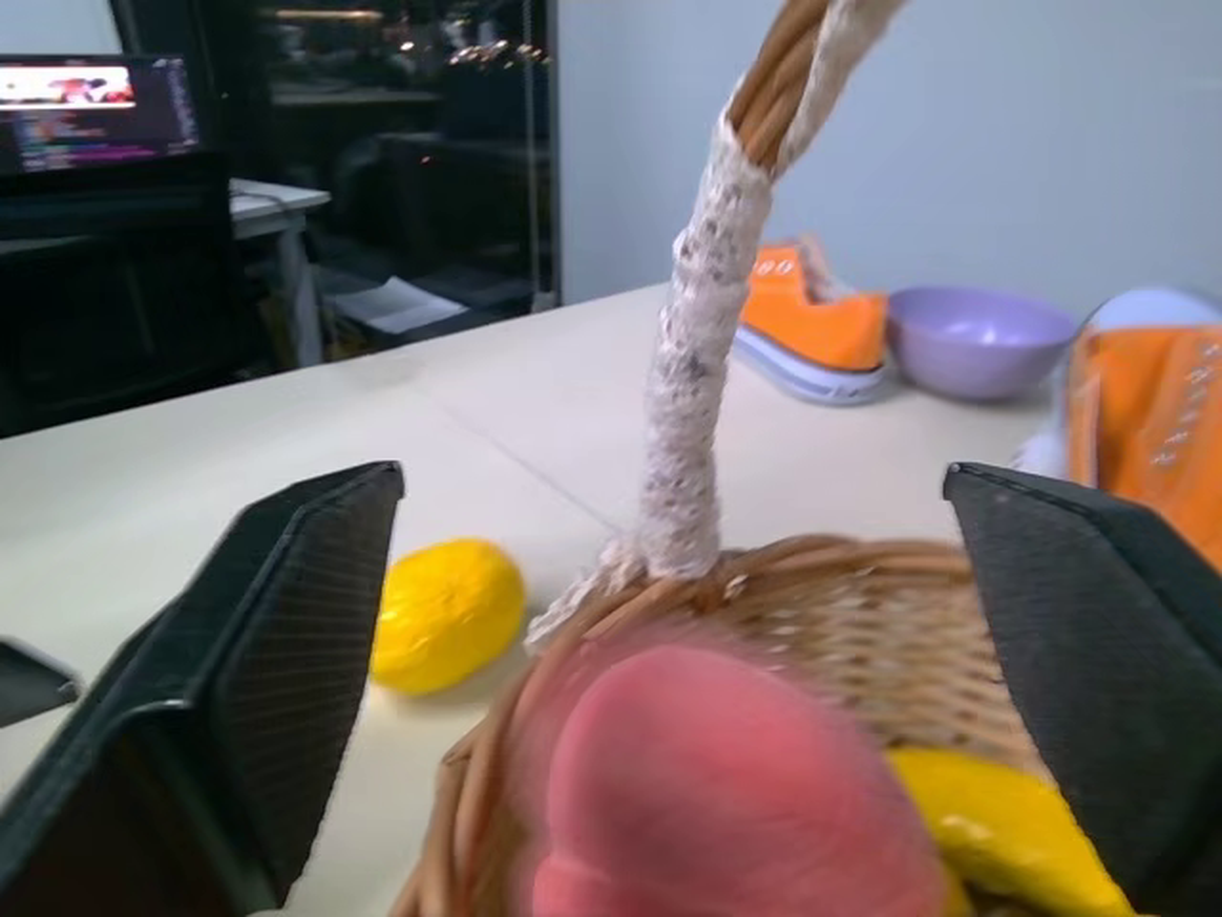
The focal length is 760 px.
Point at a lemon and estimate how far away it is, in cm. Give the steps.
Position in the image: (451, 612)
Edges: (437, 691), (465, 539)
Size in the image = sqrt((465 - 437)^2 + (691 - 539)^2) = 155 px
Physical size ≈ 5.9 cm
Depth = focal length * physical size / size in the image = 760 * 5.9 / 155 = 28.9 cm
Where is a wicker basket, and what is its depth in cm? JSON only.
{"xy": [881, 619], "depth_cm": 21.1}
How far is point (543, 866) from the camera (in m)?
0.145
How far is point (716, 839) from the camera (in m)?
0.140
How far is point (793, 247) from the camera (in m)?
0.574
